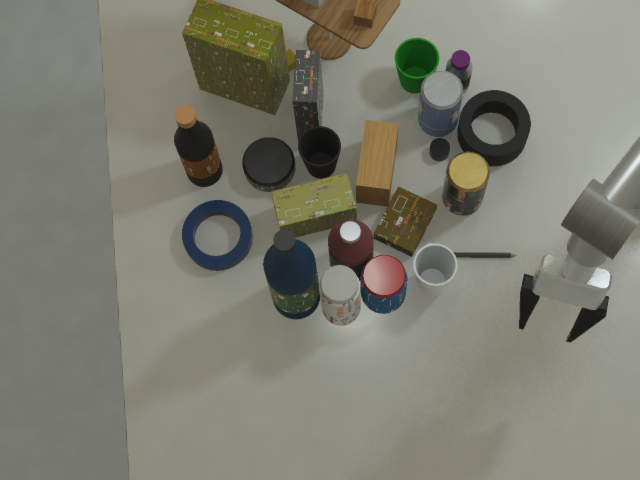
does the camera sit more than 4 ft from the jar located at x=340, y=295
Yes.
how far between the cup located at x=320, y=151 and point x=33, y=342
Use feet. Roughly is fine.
4 ft.
Find the depth of point x=186, y=130. Use feet. Roughly is fine.
6 ft.
